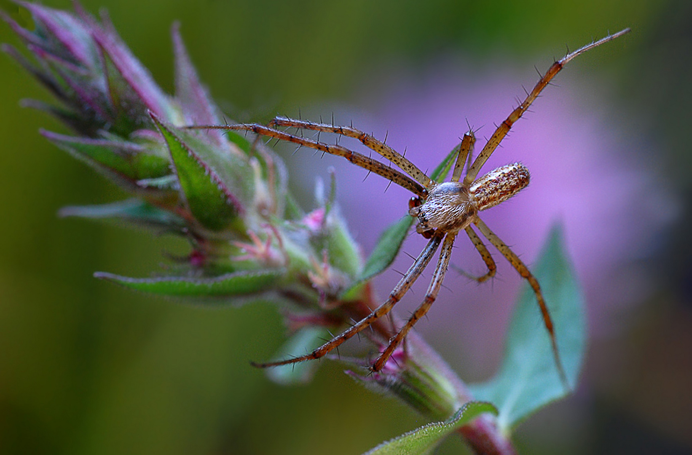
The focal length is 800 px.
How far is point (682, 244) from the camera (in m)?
0.049
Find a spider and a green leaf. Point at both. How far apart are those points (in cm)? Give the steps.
Spider: at (433, 208), depth: about 3.6 cm
Green leaf: at (533, 341), depth: about 3.4 cm
Difference across the image: about 0.7 cm
Depth difference = 3.6 - 3.4 = 0.2 cm
Straight-line distance = sqrt(difference across the image^2 + depth difference^2) = sqrt(0.7^2 + 0.2^2) = 0.7 cm
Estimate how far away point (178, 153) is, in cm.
2.7
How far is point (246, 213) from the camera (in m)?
0.029
